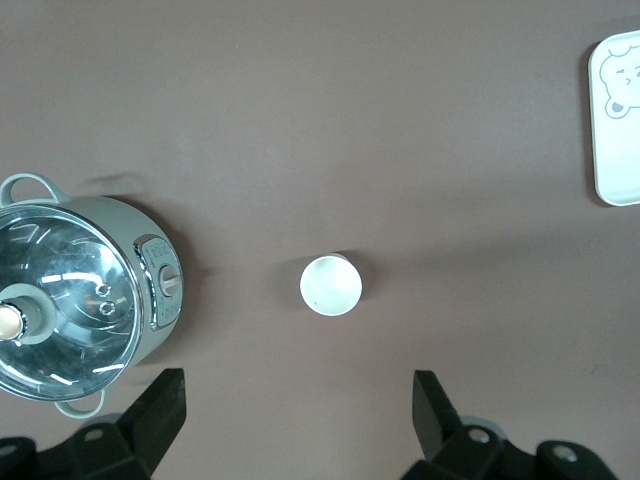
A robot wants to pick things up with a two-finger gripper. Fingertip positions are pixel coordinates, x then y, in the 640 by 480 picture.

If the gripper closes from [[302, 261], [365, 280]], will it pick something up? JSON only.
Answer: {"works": true}

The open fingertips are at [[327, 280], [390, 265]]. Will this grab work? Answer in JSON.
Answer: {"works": false, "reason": "slips"}

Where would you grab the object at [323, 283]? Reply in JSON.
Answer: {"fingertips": [[298, 275], [364, 283]]}

